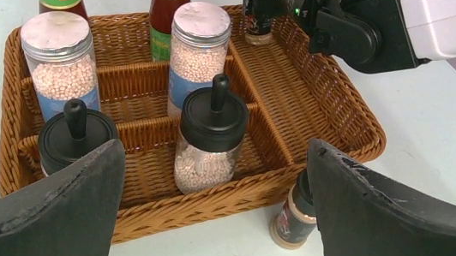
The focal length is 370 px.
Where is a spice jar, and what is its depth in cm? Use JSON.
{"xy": [57, 41], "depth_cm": 31.0}
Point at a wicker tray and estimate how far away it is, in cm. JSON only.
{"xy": [291, 84], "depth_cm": 53.2}
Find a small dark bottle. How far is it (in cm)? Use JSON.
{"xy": [294, 223], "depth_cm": 34.2}
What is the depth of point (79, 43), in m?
0.314
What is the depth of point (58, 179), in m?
0.100
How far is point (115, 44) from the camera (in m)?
0.521
